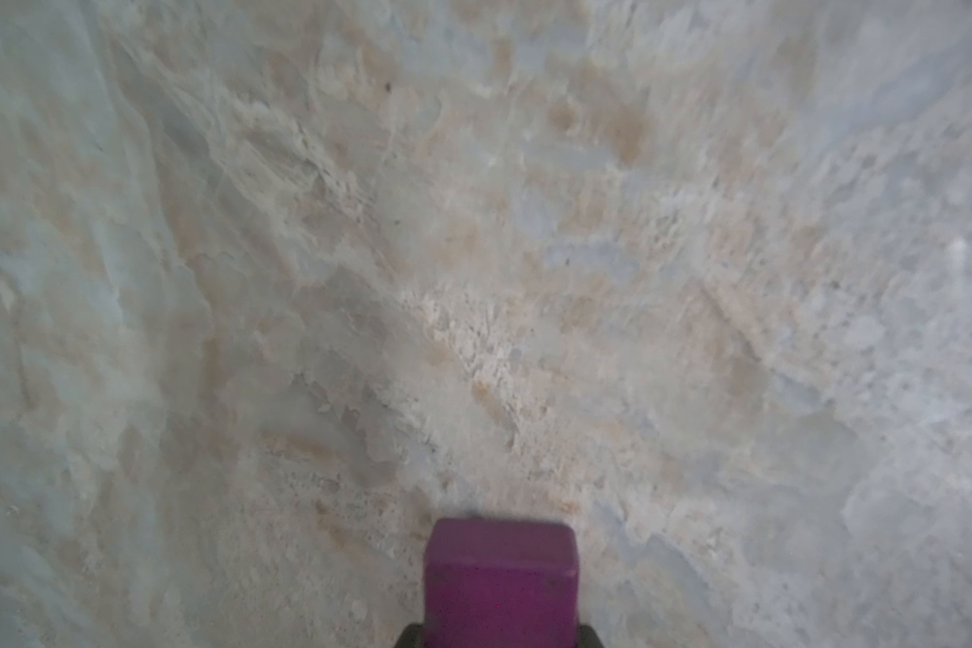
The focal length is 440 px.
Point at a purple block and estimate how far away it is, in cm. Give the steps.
Pixel: (503, 569)
Endpoints: (425, 642), (575, 642)
Size in pixels = 575 - 425 = 150 px
Physical size ≈ 2.8 cm
Distance from the camera = focal length · physical size / size in pixels = 440 · 2.8 / 150 = 8.2 cm
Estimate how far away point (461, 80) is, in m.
0.075
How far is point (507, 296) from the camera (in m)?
0.082
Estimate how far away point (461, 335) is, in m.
0.086
